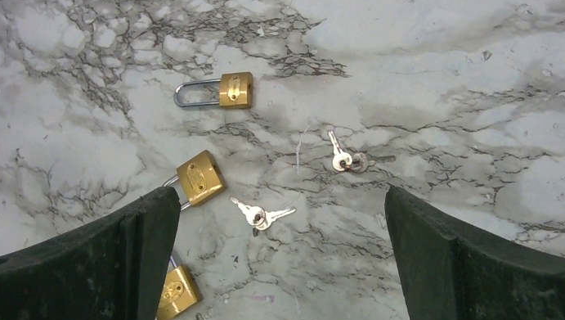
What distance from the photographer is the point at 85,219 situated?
0.325 metres

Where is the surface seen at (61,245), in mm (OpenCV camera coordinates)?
(-54, 21, 89)

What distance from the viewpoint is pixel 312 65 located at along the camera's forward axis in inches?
11.58

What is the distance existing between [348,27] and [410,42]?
0.172 feet

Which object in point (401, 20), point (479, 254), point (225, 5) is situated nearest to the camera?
point (479, 254)

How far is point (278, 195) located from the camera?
278mm

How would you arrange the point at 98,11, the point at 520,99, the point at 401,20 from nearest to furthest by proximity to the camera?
the point at 520,99, the point at 401,20, the point at 98,11

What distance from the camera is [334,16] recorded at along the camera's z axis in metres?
0.298

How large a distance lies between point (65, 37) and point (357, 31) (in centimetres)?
31.3

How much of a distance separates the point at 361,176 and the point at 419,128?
0.056 meters

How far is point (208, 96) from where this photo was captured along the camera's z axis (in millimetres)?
316

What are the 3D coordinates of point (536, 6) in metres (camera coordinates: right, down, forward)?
(0.189, -0.114, 0.253)

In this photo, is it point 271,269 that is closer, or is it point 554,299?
point 554,299

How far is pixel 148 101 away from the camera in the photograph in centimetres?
33.4

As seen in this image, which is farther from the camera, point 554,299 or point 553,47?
point 553,47

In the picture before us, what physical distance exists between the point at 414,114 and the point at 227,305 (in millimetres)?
201

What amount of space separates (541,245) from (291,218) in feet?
0.548

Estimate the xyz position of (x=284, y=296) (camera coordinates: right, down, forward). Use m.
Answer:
(0.001, 0.099, 0.261)

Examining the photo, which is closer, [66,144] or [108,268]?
[108,268]

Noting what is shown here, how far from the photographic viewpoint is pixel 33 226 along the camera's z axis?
34.1 centimetres

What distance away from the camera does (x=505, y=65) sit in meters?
0.250

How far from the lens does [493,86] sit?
0.819 feet

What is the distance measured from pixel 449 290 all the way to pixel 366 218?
17.0 cm
